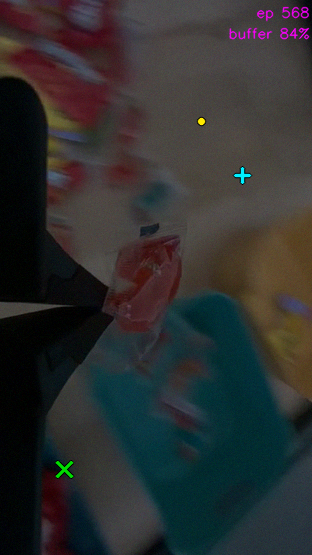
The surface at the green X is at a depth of 246 millimetres.
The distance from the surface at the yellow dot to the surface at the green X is 381 millimetres.
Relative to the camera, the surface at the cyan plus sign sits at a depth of 342 millimetres.
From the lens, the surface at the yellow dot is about 319 millimetres away.
